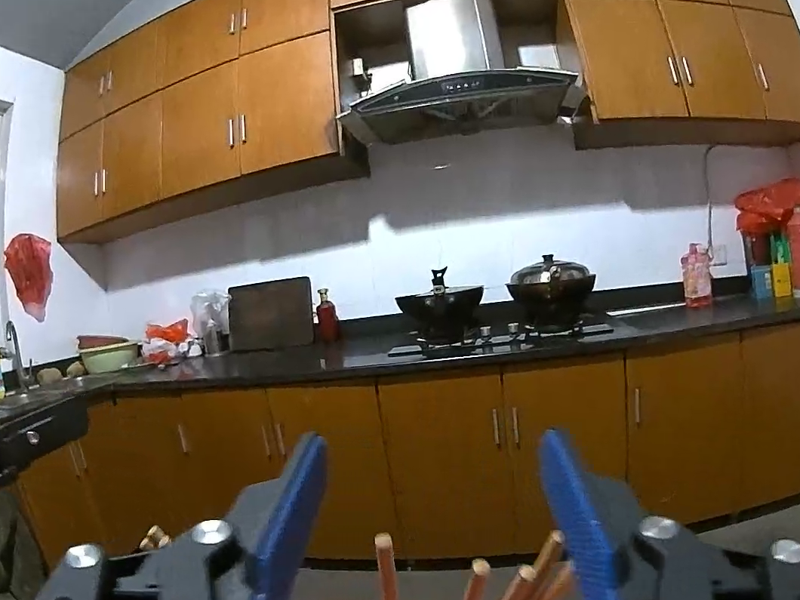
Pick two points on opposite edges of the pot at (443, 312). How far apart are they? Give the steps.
Physical span ~ 22.5 cm
Opposite edges: (418, 326), (468, 286)
Span in the image = sqrt((468 - 418)**2 + (326 - 286)**2) = 64 px
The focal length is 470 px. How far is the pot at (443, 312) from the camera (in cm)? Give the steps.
Depth = focal length * physical span / span in the image = 470 * 22.5 / 64 = 165.2 cm
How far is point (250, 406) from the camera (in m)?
1.453
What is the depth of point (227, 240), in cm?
203.2
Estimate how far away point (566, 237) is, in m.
1.840
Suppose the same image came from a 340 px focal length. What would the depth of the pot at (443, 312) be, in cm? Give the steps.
Depth = focal length * physical span / span in the image = 340 * 22.5 / 64 = 119.5 cm
